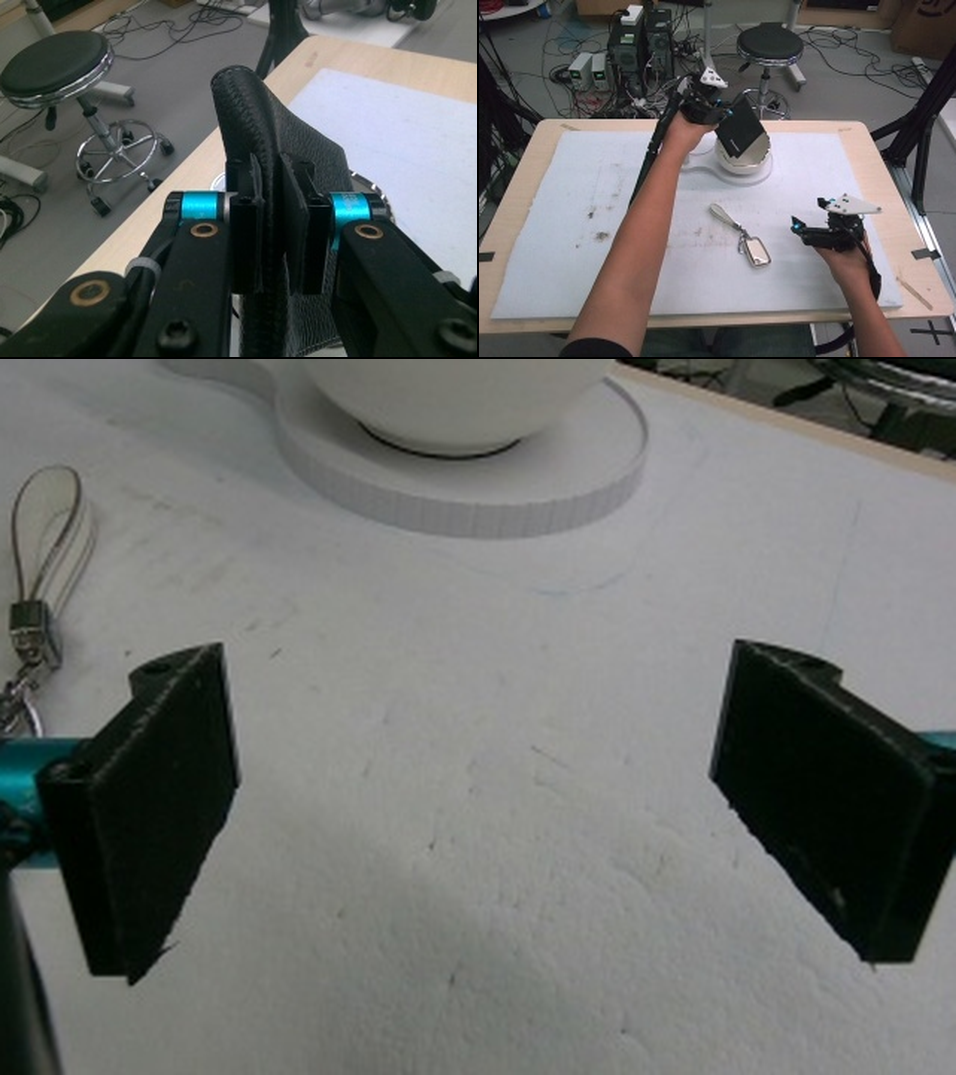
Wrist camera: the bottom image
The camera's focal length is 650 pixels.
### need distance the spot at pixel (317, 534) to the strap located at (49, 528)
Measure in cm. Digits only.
9.0

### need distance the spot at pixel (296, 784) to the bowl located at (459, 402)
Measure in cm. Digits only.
14.5

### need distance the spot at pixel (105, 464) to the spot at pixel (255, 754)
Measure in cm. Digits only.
16.6

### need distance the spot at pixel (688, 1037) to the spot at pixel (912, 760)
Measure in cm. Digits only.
9.0

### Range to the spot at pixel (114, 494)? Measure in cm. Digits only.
23.8

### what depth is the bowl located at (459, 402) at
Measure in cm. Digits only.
22.4

